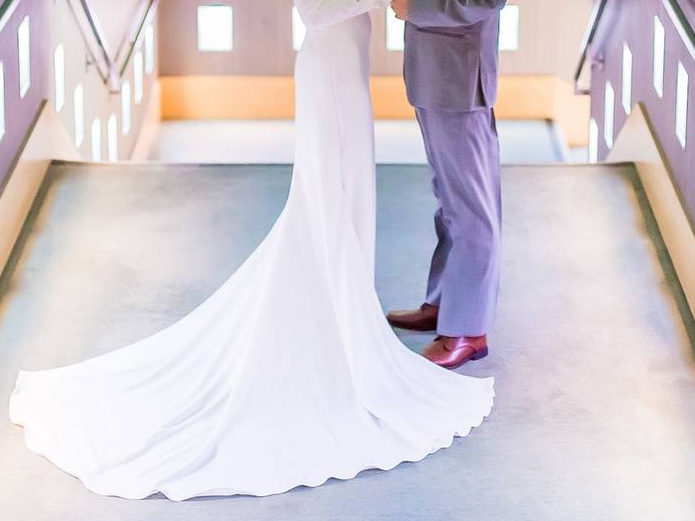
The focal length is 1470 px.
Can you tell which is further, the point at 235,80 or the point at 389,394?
the point at 235,80

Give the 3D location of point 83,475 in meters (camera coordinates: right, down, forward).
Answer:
(-0.74, 0.61, 4.14)

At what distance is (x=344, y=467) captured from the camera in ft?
13.6

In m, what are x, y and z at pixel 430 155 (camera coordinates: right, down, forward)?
(0.27, -0.35, 4.86)

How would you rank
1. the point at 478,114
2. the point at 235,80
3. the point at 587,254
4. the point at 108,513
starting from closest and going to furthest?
the point at 108,513 → the point at 478,114 → the point at 587,254 → the point at 235,80

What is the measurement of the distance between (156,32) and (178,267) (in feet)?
19.0

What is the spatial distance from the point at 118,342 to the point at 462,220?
48.9 inches

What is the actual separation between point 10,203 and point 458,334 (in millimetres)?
1934

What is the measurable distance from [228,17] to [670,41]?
5.85 meters

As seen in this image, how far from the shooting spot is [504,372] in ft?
15.9

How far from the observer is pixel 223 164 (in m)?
6.68

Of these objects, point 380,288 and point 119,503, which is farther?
point 380,288

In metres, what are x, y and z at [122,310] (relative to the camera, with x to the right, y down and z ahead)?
(-0.80, 0.18, 5.26)

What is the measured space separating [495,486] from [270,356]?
0.78 meters

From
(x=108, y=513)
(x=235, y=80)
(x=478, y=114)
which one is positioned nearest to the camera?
(x=108, y=513)

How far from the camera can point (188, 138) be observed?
426 inches

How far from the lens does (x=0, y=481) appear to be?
4159 millimetres

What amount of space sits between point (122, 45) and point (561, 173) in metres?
3.64

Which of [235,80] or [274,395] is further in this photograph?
[235,80]

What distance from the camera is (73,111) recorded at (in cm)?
728

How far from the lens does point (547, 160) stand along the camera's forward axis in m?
10.2

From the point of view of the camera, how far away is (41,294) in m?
5.33

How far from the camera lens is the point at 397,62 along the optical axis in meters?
11.3
